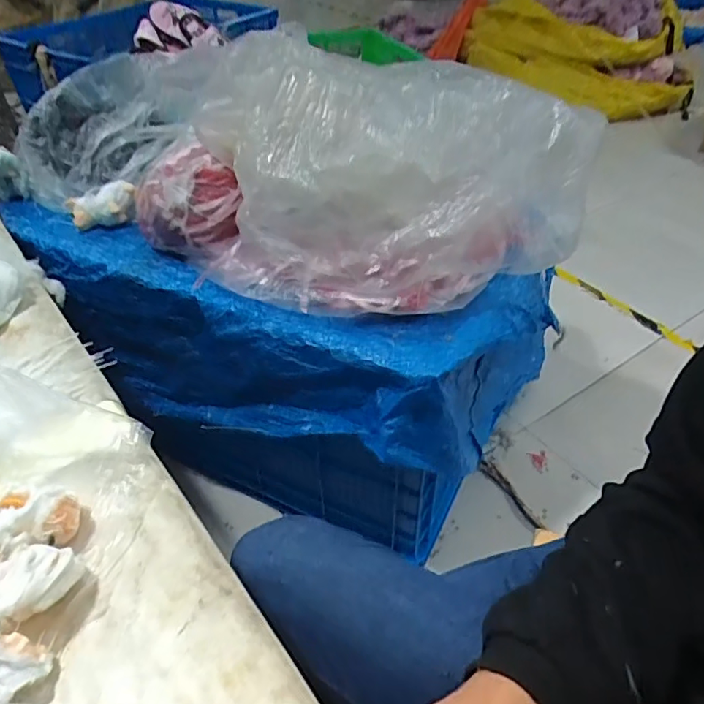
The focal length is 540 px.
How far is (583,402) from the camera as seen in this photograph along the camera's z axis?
4.559ft

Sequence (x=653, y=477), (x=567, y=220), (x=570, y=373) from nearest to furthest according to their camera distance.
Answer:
(x=653, y=477), (x=567, y=220), (x=570, y=373)

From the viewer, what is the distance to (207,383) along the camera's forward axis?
2.891ft

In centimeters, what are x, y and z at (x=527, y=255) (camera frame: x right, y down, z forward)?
(24.7, -13.6, 76.2)

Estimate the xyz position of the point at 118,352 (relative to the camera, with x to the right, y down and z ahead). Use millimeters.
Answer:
(-423, 0, 989)

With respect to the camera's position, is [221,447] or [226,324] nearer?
[226,324]

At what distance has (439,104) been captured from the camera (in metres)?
0.743

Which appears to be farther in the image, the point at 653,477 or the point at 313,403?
the point at 313,403

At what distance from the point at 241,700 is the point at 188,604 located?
0.065 metres

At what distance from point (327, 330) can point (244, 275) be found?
166 mm

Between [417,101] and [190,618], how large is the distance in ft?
2.162

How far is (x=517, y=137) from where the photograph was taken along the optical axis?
752 mm

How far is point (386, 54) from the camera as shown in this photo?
6.424ft

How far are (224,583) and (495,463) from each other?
3.210ft

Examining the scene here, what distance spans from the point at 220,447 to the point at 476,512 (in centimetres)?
54.2

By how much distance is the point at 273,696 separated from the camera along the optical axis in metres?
0.284

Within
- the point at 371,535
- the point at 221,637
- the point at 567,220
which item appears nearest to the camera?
the point at 221,637

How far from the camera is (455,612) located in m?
0.393

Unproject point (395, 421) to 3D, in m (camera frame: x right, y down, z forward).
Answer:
(0.061, 0.097, 0.755)

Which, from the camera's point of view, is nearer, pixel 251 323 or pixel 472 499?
pixel 251 323

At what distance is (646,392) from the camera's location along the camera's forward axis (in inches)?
54.72

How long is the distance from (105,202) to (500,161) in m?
0.692

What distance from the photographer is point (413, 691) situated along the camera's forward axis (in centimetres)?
36.6
